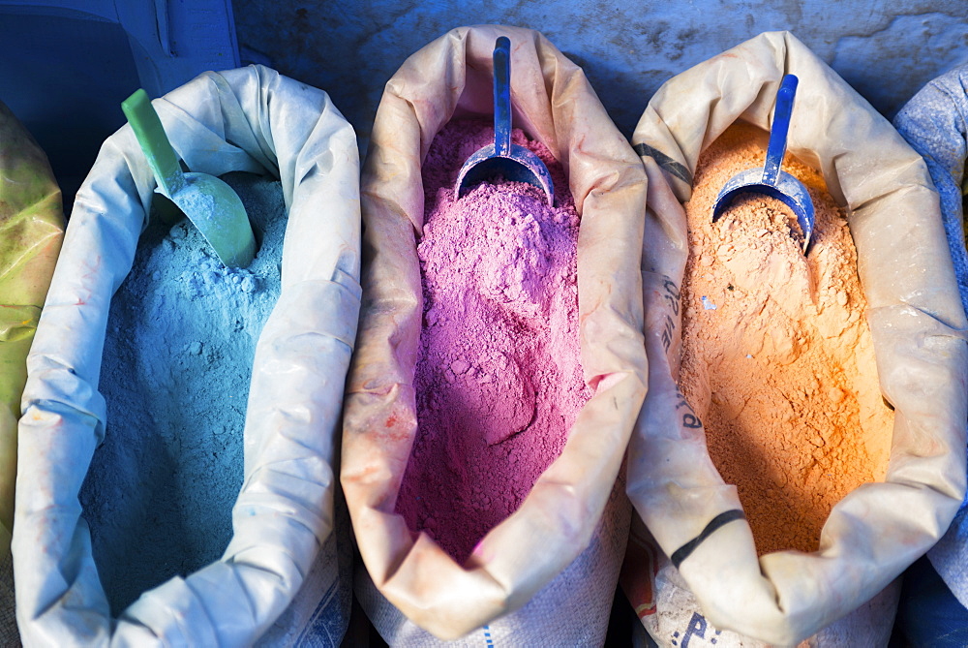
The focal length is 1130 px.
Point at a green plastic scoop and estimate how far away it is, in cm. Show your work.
Location: (193, 189)
Edges: (125, 100), (251, 261)
Size in the image = sqrt((251 - 125)^2 + (261 - 100)^2) = 204 px
Real size ≈ 21.0 cm
Depth = focal length * real size / size in the image = 1130 * 21.0 / 204 = 116.3 cm
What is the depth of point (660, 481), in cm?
105.8
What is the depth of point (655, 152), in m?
1.263
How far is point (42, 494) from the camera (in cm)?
100.7
